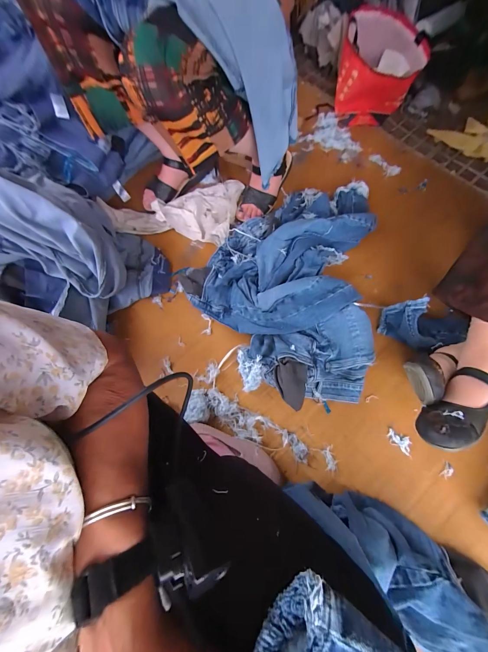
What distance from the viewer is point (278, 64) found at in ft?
1.621

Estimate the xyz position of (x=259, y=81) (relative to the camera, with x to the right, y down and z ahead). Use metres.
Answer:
(0.032, -0.494, 0.510)

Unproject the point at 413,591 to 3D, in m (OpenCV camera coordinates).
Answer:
(0.253, 0.396, 0.375)

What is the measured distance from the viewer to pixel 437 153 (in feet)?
2.908

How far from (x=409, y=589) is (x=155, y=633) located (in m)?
0.436

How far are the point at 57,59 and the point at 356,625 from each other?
0.944m

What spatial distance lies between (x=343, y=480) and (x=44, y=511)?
54.1 centimetres

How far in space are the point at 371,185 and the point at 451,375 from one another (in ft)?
2.328

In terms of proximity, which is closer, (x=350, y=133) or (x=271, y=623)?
(x=271, y=623)

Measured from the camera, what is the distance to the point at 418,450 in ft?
1.783

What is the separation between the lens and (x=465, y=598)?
0.367 m

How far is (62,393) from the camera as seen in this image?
19.6 centimetres

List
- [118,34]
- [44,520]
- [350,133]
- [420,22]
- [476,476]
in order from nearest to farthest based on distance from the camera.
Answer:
[44,520] < [118,34] < [476,476] < [350,133] < [420,22]

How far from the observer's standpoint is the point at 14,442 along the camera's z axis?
0.145 meters

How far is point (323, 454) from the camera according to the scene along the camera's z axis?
1.792ft

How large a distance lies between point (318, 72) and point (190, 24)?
1.144 metres

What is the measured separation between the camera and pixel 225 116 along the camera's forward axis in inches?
18.91

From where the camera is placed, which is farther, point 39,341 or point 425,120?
point 425,120

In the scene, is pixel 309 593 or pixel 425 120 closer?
pixel 309 593

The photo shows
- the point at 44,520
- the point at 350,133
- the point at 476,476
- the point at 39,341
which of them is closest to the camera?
the point at 44,520

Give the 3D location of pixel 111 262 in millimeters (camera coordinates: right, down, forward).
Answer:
(-322, -154, 611)

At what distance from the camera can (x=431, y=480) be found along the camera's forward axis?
1.732 ft

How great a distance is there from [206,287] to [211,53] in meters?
0.423
